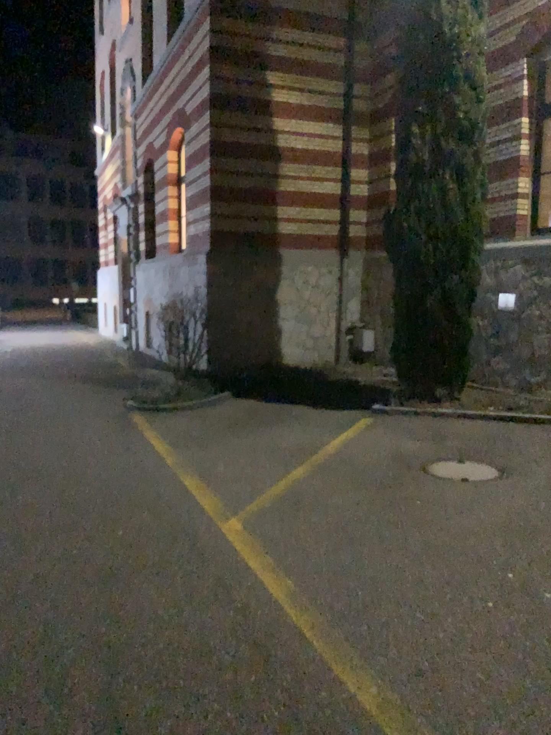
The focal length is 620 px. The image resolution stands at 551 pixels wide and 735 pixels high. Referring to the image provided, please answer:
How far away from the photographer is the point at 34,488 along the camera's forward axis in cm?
491

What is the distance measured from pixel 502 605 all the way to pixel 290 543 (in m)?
1.30

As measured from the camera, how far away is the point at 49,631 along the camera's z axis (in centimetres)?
290

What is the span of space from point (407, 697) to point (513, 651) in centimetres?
59

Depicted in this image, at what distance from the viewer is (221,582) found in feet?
10.9

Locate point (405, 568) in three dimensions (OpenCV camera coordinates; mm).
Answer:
(725, 1163, 3432)

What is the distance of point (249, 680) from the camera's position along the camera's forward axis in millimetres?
2486

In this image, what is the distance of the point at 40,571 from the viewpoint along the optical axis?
3531 millimetres

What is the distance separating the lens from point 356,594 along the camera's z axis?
3152mm

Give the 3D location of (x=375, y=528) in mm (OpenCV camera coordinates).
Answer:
(666, 1107, 4043)

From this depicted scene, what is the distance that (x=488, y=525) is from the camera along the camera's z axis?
159 inches

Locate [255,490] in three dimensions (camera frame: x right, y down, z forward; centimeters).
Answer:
(-15, 102, 480)

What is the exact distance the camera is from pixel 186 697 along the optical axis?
2395 mm

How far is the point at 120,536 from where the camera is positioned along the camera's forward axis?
401cm

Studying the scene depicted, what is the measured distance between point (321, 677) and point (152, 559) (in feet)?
4.89
